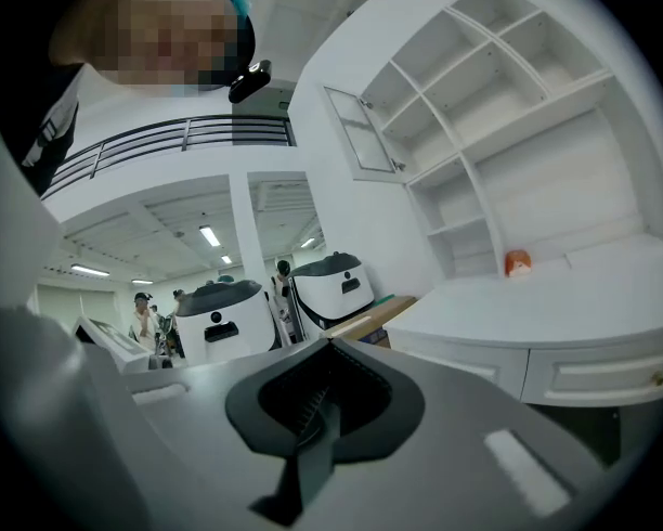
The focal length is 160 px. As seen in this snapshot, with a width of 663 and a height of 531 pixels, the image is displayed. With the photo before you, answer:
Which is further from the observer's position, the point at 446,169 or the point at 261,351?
the point at 261,351

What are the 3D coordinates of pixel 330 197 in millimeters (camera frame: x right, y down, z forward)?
(-7, -675, 1554)

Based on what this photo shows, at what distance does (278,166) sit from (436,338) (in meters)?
2.189

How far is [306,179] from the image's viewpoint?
207.9 cm

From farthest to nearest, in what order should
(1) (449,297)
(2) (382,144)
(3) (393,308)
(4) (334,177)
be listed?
1. (4) (334,177)
2. (3) (393,308)
3. (2) (382,144)
4. (1) (449,297)

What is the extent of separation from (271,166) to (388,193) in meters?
1.515

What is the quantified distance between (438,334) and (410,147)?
940 mm

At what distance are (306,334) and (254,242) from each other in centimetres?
105.6

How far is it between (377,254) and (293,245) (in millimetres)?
3342

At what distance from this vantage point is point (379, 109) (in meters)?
0.701

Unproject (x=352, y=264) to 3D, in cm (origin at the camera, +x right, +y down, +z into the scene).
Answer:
(14.4, -0.4, 111.2)

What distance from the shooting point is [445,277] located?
65.5 cm

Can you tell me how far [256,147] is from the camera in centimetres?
164.5

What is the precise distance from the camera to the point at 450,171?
54.7 centimetres

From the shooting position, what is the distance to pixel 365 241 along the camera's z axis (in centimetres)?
127.9

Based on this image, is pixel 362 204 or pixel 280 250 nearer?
pixel 362 204

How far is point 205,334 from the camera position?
60.7 centimetres

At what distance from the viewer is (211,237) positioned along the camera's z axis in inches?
105.34

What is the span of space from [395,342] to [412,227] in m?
0.705

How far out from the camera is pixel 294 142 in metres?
2.037

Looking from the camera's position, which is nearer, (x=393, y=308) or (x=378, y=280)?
(x=393, y=308)

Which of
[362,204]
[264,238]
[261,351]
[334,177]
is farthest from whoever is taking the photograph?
[264,238]

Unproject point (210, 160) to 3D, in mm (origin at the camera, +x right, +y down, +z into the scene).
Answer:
(-1340, -1136, 1371)
